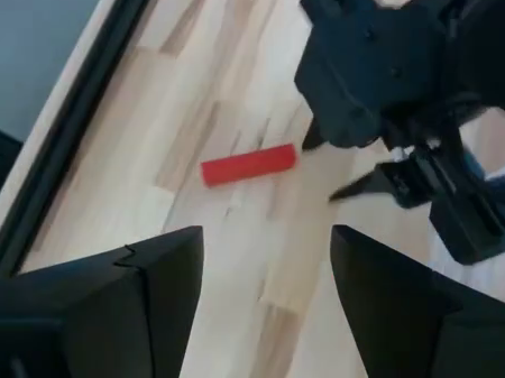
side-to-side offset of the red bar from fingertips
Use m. right 0.017
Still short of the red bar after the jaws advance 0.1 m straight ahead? yep
